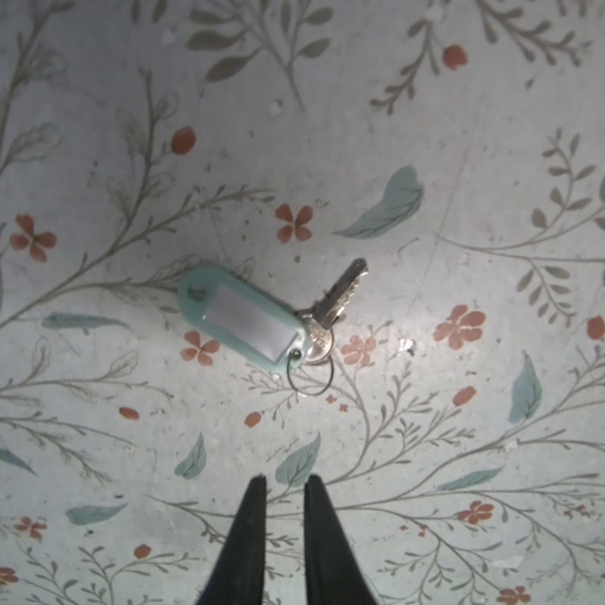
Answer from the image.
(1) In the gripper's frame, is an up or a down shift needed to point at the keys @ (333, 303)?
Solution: It's up in the gripper's frame.
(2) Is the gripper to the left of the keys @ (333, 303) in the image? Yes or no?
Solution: Yes.
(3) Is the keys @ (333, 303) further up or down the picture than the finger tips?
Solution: The keys @ (333, 303) is further up in the picture.
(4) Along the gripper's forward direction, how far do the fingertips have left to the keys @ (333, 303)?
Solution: About 4.1 cm along the axis.
